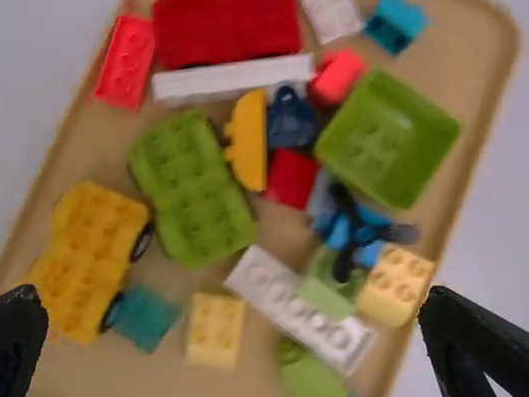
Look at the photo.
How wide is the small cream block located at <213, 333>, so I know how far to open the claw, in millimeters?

34 millimeters

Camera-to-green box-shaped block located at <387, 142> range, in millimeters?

249 millimeters

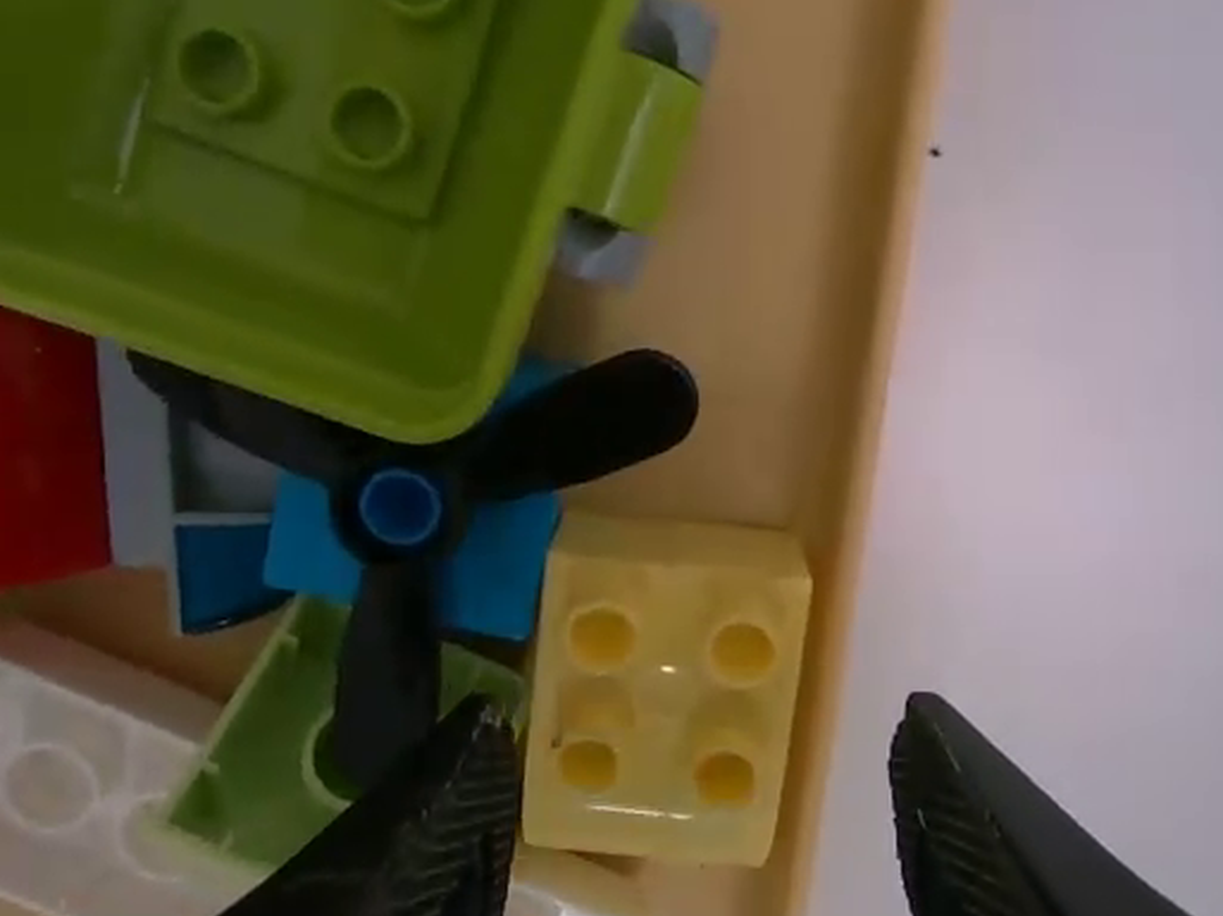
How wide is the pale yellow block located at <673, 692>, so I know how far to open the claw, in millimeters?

33 millimeters

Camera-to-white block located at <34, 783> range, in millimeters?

119 millimeters

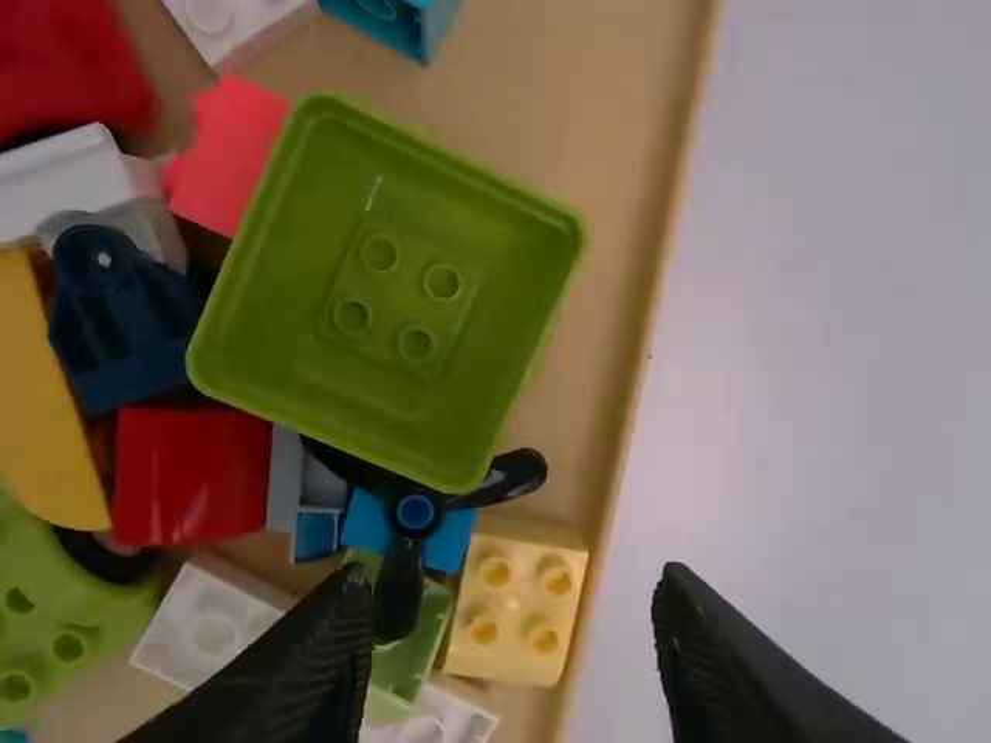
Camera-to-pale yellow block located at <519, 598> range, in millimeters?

161 millimeters

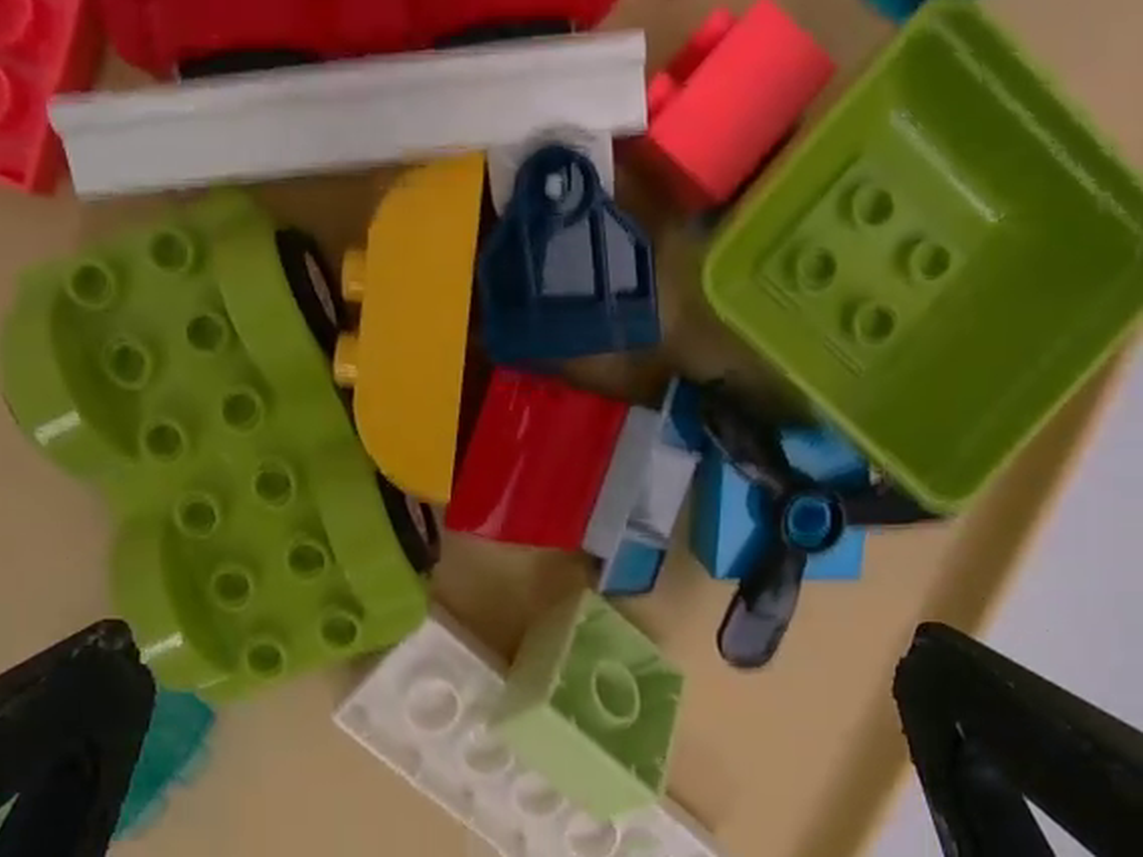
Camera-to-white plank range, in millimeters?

133 millimeters

